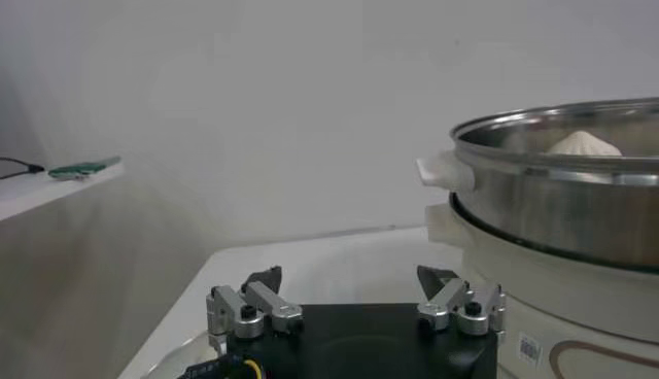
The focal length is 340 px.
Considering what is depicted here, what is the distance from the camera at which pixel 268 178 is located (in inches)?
25.45

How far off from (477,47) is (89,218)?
80.7 centimetres

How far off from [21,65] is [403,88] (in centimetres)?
67.6

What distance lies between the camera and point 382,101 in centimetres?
59.2

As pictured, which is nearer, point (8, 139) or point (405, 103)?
point (405, 103)

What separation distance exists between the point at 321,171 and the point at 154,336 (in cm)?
37.0

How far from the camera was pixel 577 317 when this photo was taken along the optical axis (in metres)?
0.24

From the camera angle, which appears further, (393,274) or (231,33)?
(231,33)

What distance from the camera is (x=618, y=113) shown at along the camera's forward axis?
1.275 ft

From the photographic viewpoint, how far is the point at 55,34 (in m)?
0.58

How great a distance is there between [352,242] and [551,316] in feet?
1.31

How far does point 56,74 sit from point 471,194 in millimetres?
718

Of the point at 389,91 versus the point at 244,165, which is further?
the point at 244,165

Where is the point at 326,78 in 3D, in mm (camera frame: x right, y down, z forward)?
(-10, -196, 584)

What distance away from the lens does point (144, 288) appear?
73.5 cm

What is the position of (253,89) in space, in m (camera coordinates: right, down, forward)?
(-0.139, -0.182, 0.595)

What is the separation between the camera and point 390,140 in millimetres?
614

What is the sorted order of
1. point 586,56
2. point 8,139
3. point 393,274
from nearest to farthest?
point 393,274, point 586,56, point 8,139

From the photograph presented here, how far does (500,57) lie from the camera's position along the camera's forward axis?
1.846ft

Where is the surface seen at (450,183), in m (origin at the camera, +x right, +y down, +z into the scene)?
(0.103, -0.008, 0.296)

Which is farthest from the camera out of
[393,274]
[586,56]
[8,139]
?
[8,139]

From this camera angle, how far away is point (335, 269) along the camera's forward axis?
0.55m
